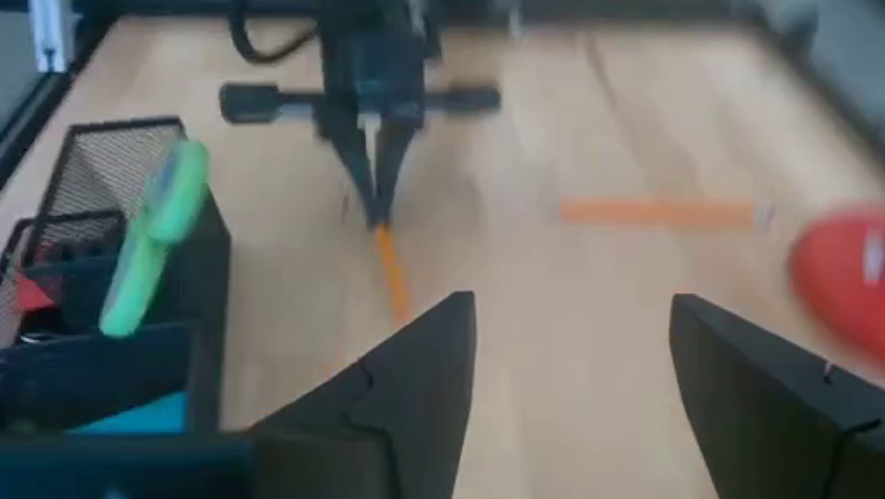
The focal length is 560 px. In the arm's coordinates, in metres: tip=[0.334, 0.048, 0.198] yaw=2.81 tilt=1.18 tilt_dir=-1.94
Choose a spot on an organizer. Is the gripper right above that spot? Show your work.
Organizer: pixel (66, 377)
Spot straight below the gripper: below the picture
Offset right in the picture ~ -0.231 m
Offset up in the picture ~ 0.090 m
Picture right, in the arm's axes = (cos(yaw), sin(yaw)) = (cos(2.81), sin(2.81)) = (-0.946, 0.326)
Picture up, in the arm's axes = (-sin(yaw), cos(yaw)) = (-0.326, -0.946)
Move = offset right * picture right + offset up * picture up = -0.231 * (-0.946, 0.326) + 0.090 * (-0.326, -0.946) = (0.189, -0.160) m
Goal = tip + move = (0.334, 0.048) + (0.189, -0.160) = (0.523, -0.112) m
Distance to move = sqrt(0.189**2 + (-0.160)**2) = 0.248 m
Lined up (within 0.02 m)? 0.248 >= 0.02, so no
